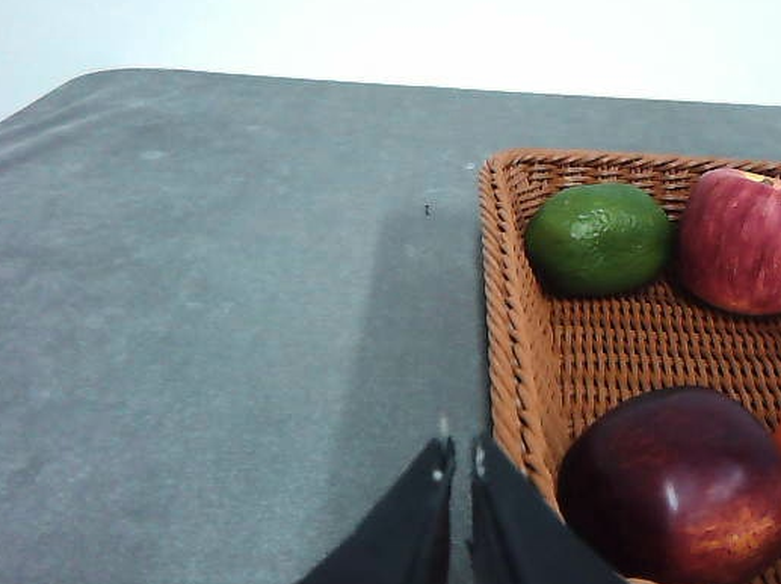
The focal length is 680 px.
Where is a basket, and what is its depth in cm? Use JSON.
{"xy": [567, 359], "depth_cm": 32.0}
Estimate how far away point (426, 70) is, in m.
0.708
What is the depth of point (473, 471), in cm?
11.4
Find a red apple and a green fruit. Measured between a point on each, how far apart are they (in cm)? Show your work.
Red apple: at (756, 231), depth ~ 32.2 cm
Green fruit: at (597, 239), depth ~ 33.6 cm
Difference in the image plane ~ 7.1 cm
Depth difference = 33.6 - 32.2 = 1.4 cm
Straight-line distance = sqrt(difference in the image plane**2 + depth difference**2) = sqrt(7.1**2 + 1.4**2) = 7.2 cm
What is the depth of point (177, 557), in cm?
23.4
